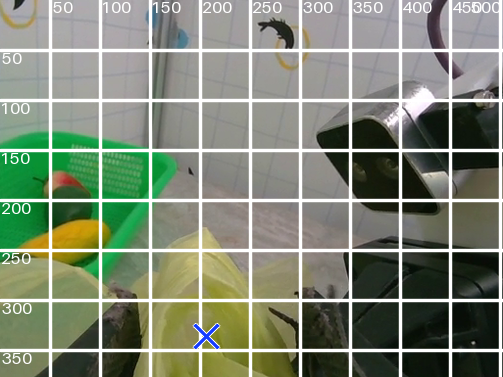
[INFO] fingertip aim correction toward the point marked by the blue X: left by 0.00 m; down by 0.01 m
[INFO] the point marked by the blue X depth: 0.10 m
